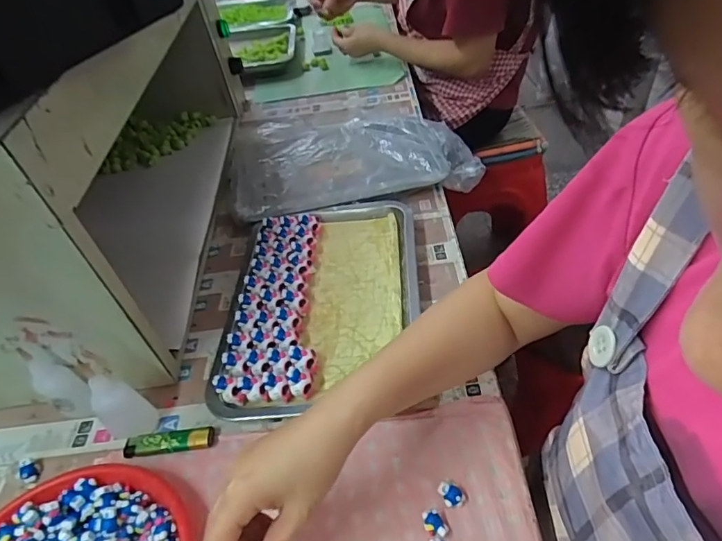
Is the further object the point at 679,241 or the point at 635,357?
the point at 635,357

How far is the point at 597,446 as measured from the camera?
255 millimetres

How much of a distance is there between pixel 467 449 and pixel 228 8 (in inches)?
48.23

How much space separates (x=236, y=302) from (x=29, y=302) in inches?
7.29

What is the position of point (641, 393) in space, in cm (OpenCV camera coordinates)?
(14.2, 6.2, 23.7)

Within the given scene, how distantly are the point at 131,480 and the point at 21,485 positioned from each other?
0.122 m

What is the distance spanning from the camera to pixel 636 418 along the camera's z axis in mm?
230

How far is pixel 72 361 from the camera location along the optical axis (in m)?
0.472

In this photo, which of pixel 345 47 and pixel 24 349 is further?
pixel 345 47

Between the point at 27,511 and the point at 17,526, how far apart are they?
0.013 metres

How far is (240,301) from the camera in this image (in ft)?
1.782

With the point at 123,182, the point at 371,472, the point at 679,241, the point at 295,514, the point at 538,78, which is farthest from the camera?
the point at 538,78

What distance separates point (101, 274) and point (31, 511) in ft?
0.644

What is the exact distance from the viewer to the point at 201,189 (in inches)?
30.52

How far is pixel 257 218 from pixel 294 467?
1.298 ft

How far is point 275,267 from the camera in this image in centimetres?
57.6

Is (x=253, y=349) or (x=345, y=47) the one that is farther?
(x=345, y=47)

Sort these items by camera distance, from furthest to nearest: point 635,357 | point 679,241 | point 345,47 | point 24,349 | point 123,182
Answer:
1. point 345,47
2. point 123,182
3. point 24,349
4. point 635,357
5. point 679,241

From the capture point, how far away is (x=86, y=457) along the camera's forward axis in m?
0.465

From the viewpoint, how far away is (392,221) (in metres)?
0.614

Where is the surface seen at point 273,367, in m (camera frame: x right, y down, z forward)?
(-0.084, 0.095, 0.480)

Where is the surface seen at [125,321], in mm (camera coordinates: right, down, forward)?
(-208, 45, 444)

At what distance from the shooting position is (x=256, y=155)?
71.8 cm
